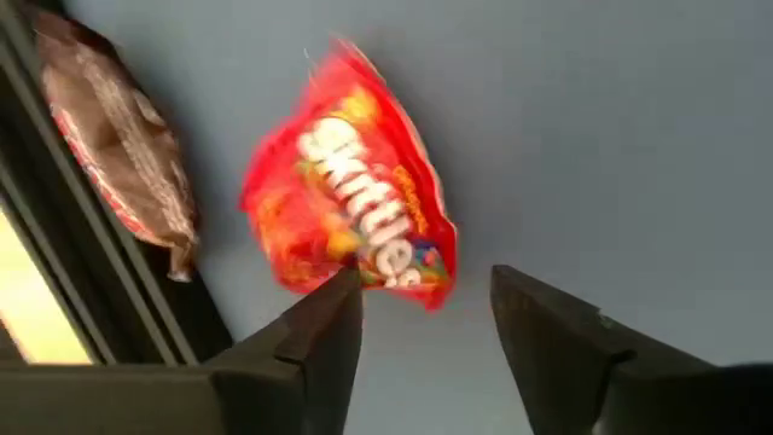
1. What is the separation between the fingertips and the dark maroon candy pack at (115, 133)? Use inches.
4.4
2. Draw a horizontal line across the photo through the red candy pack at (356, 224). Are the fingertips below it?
yes
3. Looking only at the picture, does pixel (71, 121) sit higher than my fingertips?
yes
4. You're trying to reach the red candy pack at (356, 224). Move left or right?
left
